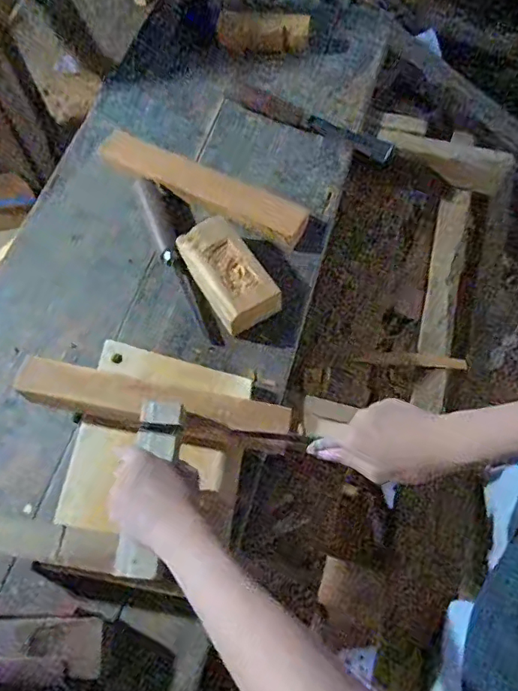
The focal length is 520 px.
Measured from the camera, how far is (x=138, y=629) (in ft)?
1.67

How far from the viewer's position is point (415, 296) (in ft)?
2.48

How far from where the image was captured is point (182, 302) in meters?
0.65

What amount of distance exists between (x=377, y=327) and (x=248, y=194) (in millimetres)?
258

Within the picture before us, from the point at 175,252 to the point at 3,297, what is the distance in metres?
0.24

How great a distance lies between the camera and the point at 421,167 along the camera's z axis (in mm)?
786

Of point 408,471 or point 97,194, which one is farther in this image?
point 97,194

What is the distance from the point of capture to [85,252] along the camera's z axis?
702mm

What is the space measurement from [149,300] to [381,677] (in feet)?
1.64

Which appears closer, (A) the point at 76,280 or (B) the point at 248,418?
(B) the point at 248,418

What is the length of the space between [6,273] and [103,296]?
0.523 feet

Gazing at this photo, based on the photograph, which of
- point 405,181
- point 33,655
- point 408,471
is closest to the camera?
point 408,471

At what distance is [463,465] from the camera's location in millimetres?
395

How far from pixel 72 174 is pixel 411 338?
1.787ft

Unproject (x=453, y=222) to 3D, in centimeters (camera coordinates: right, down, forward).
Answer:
(29.8, -18.8, 79.4)

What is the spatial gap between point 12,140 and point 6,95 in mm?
128

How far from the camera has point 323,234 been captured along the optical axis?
2.338 feet

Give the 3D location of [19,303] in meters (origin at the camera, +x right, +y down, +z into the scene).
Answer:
(-0.317, -0.056, 0.688)

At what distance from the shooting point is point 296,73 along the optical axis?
2.700 feet

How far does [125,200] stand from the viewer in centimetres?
71.4

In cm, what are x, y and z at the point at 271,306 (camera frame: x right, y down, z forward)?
(1.5, -4.6, 62.1)

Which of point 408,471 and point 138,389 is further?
point 138,389

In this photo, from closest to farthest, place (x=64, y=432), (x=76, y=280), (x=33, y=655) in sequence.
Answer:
1. (x=33, y=655)
2. (x=64, y=432)
3. (x=76, y=280)
